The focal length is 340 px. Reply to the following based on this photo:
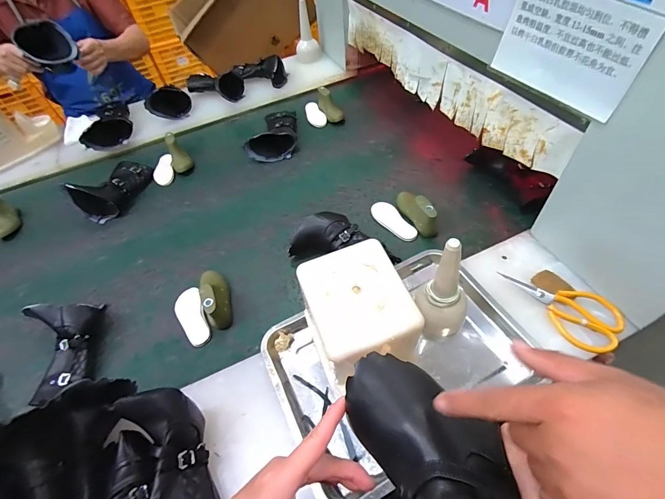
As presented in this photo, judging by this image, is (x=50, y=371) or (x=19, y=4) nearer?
(x=50, y=371)

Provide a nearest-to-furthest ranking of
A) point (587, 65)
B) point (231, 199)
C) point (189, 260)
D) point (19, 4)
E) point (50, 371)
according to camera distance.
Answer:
point (587, 65), point (50, 371), point (189, 260), point (231, 199), point (19, 4)

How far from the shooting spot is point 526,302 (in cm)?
60.0

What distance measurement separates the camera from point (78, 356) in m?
0.622

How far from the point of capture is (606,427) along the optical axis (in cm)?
17.2

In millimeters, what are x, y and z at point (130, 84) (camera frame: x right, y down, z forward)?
(-787, -643, 1317)

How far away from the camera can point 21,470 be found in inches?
15.32

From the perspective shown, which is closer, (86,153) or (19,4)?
(86,153)

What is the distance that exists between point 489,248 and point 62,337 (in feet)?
2.721

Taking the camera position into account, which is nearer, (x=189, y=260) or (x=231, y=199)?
(x=189, y=260)

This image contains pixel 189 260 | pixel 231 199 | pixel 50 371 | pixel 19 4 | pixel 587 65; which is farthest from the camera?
pixel 19 4

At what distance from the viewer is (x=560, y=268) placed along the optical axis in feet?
2.073

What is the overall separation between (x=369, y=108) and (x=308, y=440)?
43.45 inches

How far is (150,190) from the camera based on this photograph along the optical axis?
971 mm

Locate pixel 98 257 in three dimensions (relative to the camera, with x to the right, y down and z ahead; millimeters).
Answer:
(-567, 18, 817)

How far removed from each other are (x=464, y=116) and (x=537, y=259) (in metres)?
0.348

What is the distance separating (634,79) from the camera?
42.6cm

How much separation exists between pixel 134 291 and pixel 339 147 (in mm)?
662

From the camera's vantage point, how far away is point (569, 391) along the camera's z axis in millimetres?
190

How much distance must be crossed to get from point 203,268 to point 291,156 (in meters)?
0.436

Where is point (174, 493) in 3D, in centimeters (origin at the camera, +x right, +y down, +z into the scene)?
(-19.8, 30.5, 42.3)

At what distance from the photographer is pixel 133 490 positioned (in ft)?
1.404

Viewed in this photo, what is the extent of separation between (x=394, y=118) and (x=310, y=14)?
21.78 inches
